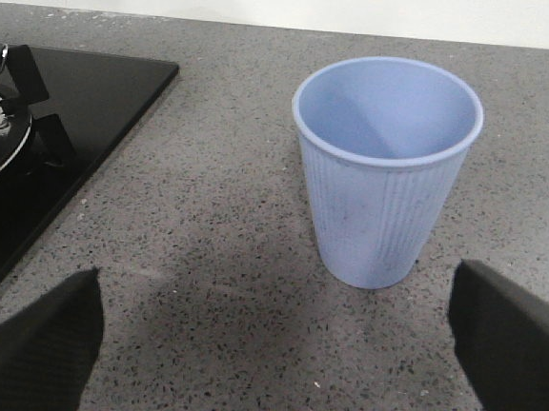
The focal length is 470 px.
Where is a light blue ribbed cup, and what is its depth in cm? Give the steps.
Location: (389, 126)
Endpoints: (319, 252), (413, 60)
Size in the image = √((413 - 319)² + (252 - 60)²) = 214 px
Real size ≈ 11.4 cm
Depth = focal length · real size / size in the image = 470 · 11.4 / 214 = 25.0 cm
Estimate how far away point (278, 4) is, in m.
0.484
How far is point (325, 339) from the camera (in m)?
0.240
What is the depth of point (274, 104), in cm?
39.8
